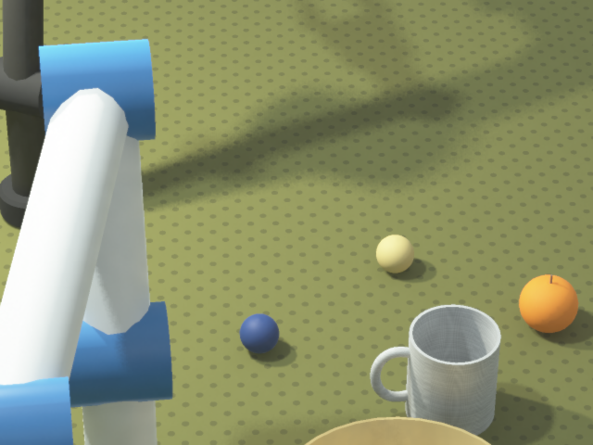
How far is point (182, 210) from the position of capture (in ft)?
7.927

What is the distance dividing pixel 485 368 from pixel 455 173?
1.397 ft

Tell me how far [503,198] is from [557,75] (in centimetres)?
25.3

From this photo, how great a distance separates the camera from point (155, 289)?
7.582ft

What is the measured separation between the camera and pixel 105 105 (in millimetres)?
1849

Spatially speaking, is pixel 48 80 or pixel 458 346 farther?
pixel 458 346

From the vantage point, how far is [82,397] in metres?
1.915

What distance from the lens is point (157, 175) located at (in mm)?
2466

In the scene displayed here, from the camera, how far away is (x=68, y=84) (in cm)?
185.4

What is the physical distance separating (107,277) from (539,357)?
53.3cm

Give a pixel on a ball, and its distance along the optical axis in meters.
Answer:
(259, 333), 2.207 meters

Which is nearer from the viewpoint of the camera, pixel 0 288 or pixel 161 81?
pixel 0 288

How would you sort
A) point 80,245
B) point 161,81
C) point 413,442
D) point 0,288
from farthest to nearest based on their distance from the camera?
point 161,81, point 0,288, point 413,442, point 80,245

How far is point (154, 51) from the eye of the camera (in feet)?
8.726

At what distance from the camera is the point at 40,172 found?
5.931 ft

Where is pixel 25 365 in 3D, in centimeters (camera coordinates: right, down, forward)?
(-20.3, 10.7, 166.1)

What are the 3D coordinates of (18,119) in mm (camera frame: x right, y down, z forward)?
(-290, -108, 2314)

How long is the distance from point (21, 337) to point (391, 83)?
101.5 cm
